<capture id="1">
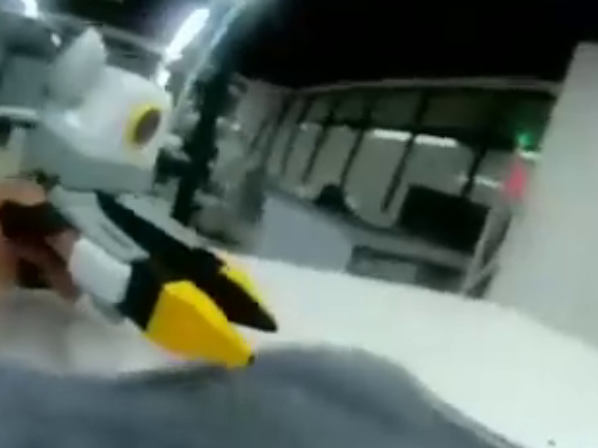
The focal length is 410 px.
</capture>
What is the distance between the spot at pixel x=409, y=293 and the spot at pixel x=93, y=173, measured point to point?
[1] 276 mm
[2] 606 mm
[2] 606 mm
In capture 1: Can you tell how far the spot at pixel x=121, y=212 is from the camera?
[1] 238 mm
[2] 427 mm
[1] 238 mm
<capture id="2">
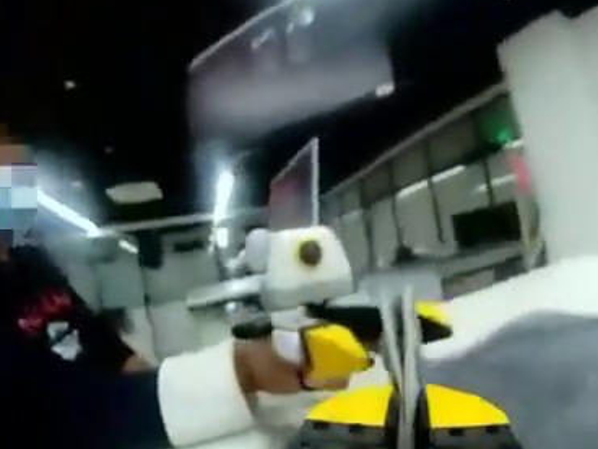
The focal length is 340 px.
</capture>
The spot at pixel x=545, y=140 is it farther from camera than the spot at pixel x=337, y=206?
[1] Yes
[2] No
[2] No
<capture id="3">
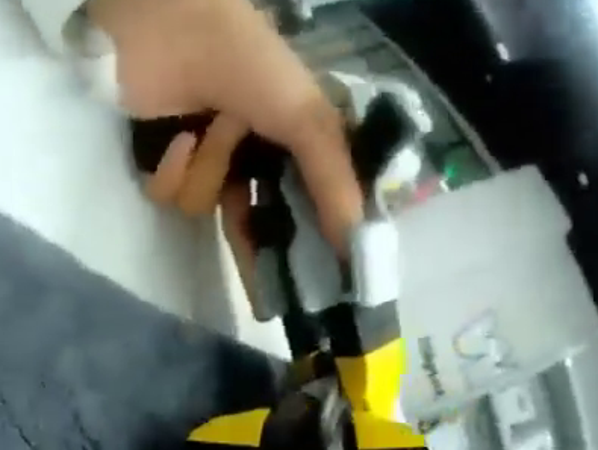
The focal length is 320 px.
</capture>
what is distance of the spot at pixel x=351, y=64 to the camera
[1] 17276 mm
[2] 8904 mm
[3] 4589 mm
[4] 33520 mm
[3] 4589 mm
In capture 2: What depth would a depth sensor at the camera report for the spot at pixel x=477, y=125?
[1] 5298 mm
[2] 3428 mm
[2] 3428 mm
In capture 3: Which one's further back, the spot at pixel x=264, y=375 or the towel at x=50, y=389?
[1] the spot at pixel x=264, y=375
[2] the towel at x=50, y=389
[1] the spot at pixel x=264, y=375
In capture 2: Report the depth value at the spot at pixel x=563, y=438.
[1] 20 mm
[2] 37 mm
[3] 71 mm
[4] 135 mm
[4] 135 mm
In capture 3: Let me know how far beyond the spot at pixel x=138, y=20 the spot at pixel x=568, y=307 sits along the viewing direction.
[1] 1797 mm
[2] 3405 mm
[1] 1797 mm
